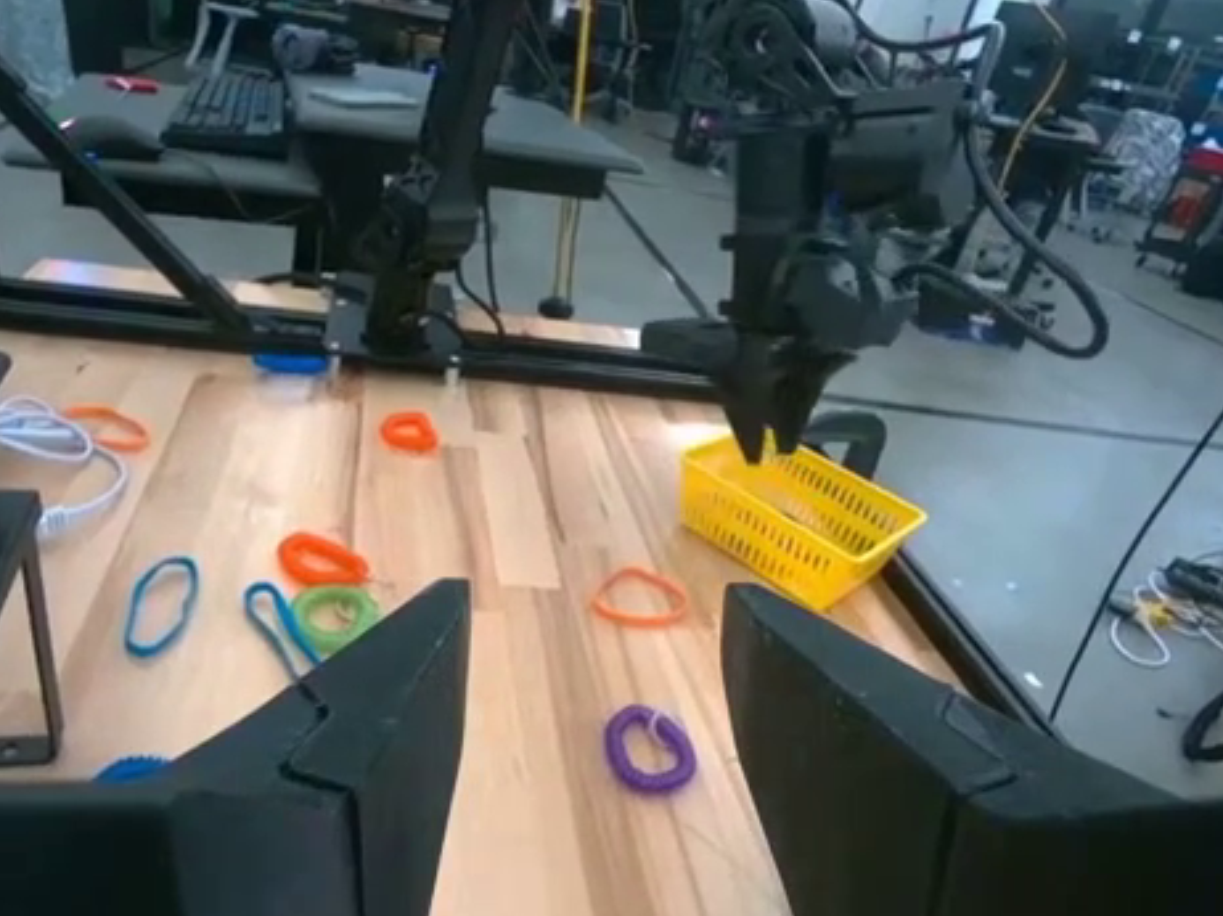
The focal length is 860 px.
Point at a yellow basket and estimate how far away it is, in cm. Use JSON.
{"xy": [829, 509], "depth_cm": 65.8}
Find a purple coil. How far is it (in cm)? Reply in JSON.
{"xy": [652, 782], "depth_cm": 42.5}
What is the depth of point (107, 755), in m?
0.386
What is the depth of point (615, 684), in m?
0.487
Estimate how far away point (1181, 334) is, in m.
4.862
